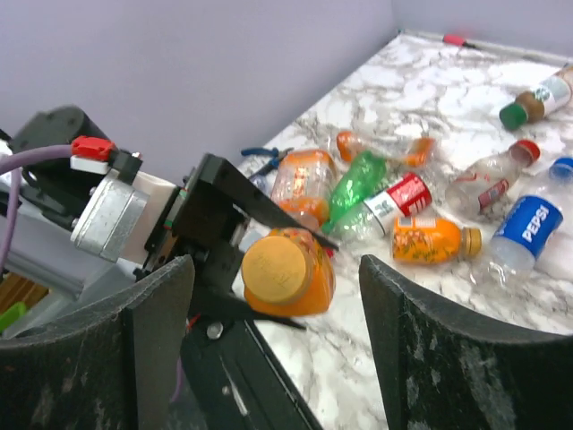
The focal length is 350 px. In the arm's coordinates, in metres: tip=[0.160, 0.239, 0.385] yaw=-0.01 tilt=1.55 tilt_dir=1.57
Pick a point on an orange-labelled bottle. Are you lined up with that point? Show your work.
Orange-labelled bottle: pixel (287, 272)
Where the gripper would land, going straight down: (406, 412)
Gap right in the picture ≈ -0.011 m
Gap up in the picture ≈ 0.020 m
Picture right, in the arm's axes = (cos(yaw), sin(yaw)) = (cos(-0.01), sin(-0.01)) = (1.000, -0.010)
Picture up, in the arm's axes = (-sin(yaw), cos(yaw)) = (0.010, 1.000)
Move = gap right × picture right + gap up × picture up = -0.011 × (1.000, -0.010) + 0.020 × (0.010, 1.000) = (-0.011, 0.020) m
Goal = tip + move = (0.160, 0.239) + (-0.011, 0.020) = (0.149, 0.259) m
Length of the move = √((-0.011)² + 0.020²) = 0.023 m
Lined up (within 0.02 m)? 0.023 ≥ 0.02, so no
